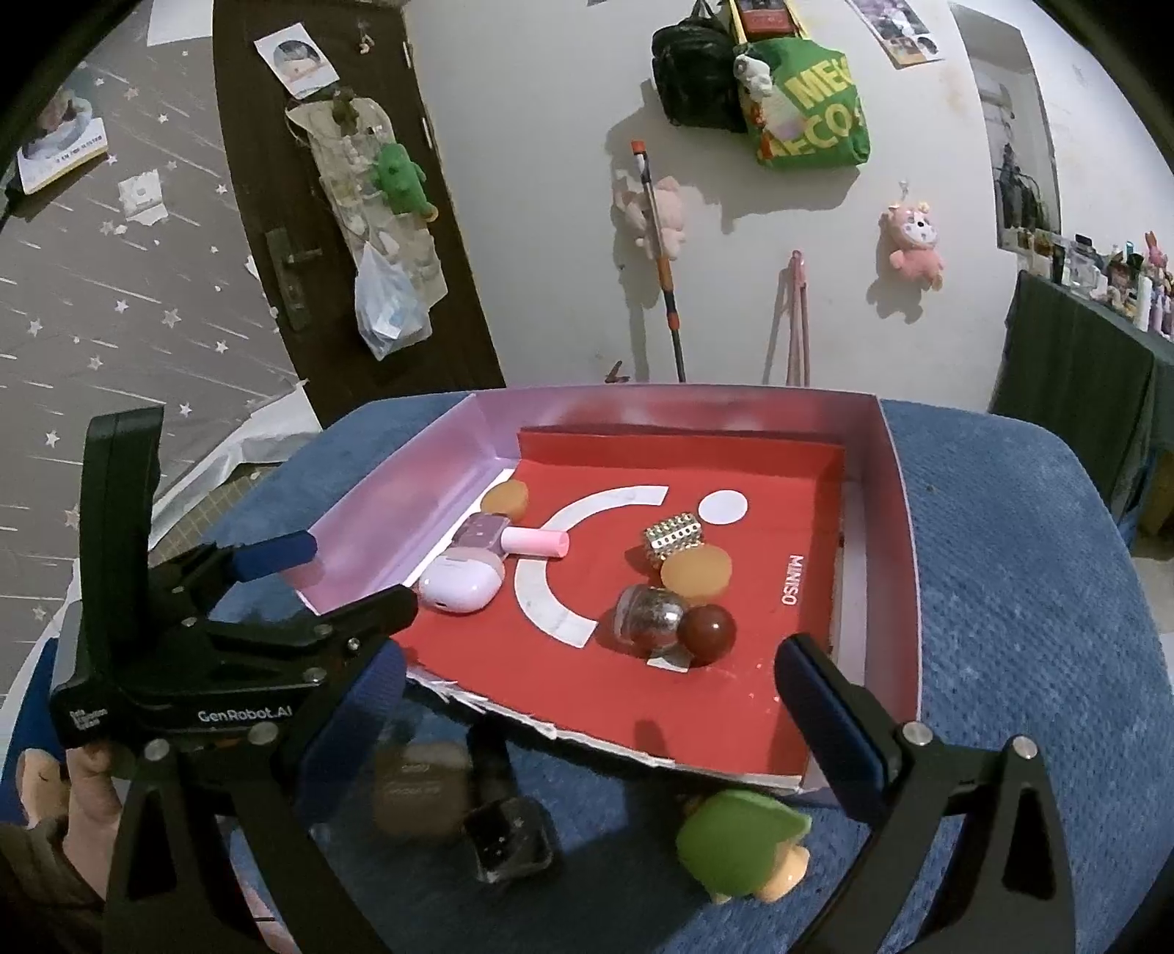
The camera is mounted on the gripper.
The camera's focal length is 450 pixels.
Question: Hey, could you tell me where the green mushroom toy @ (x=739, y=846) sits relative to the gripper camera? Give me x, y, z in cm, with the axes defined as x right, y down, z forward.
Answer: [4.8, 10.6, 10.6]

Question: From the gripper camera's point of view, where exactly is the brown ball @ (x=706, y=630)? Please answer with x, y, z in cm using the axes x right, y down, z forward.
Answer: [5.3, 5.4, 18.9]

